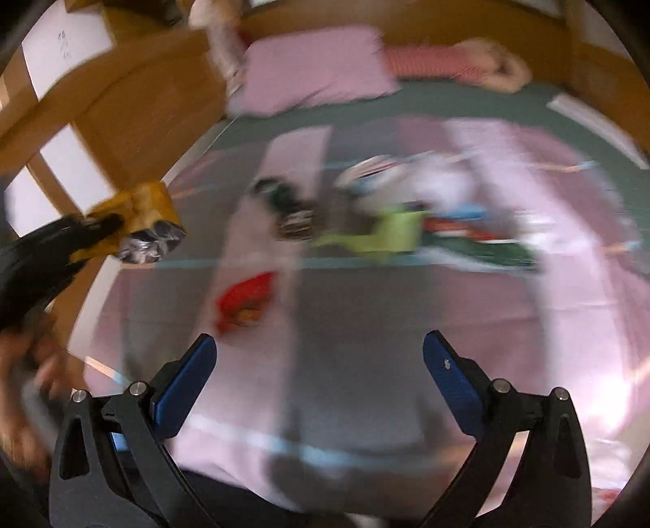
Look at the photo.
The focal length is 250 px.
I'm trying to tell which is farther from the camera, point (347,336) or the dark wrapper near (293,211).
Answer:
dark wrapper near (293,211)
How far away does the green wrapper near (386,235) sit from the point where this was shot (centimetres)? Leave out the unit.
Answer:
24.1
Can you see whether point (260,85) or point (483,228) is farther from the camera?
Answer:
point (260,85)
